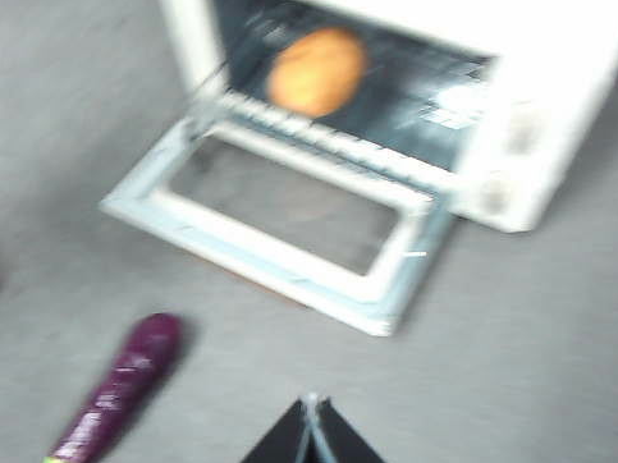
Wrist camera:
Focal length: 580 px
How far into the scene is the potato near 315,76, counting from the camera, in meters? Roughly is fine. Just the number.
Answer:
0.49
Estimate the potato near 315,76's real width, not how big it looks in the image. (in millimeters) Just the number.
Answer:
76
